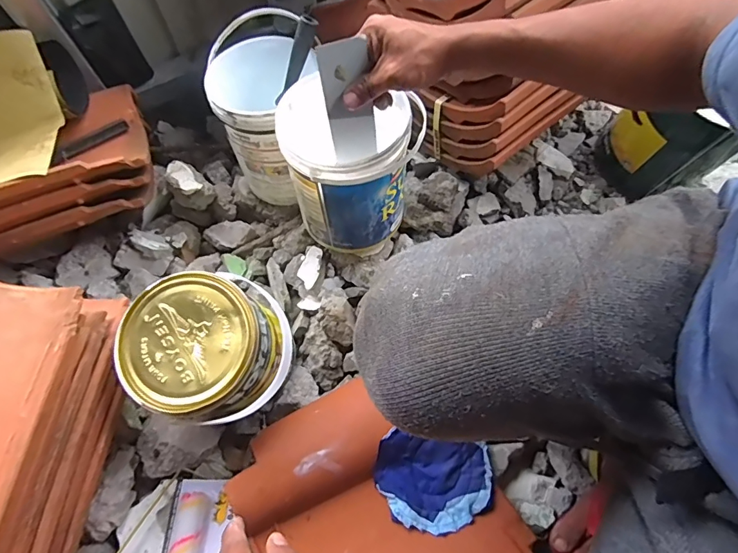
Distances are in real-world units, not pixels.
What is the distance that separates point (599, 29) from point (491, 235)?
0.669 feet

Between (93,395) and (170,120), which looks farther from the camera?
(170,120)

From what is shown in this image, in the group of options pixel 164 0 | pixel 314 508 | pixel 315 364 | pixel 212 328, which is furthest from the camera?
pixel 164 0

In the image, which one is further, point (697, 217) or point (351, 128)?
point (351, 128)

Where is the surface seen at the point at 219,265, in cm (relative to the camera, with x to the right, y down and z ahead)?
(-26.2, -1.9, 78.2)

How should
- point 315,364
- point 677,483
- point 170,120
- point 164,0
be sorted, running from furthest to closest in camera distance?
point 170,120, point 164,0, point 315,364, point 677,483

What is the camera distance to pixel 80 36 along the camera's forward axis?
3.684 ft

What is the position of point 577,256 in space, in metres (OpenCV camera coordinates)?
(0.149, -0.015, 0.319)

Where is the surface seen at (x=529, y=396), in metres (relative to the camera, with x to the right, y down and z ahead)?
(0.104, 0.078, 0.290)

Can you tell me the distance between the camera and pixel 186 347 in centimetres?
50.1

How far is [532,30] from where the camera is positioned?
1.308ft

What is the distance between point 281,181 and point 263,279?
0.175m

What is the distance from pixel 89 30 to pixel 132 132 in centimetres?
61.5

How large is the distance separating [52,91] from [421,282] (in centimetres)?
67.0

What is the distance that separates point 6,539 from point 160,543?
8.83 inches

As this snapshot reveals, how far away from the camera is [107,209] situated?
2.149 ft

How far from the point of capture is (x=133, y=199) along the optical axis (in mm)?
671

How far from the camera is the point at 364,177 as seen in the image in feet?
1.744

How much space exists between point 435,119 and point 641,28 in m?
0.357

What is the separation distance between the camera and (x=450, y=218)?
0.712m

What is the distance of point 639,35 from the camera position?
36.0 centimetres

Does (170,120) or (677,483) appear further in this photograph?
(170,120)

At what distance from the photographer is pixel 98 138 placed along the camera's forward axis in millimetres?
722
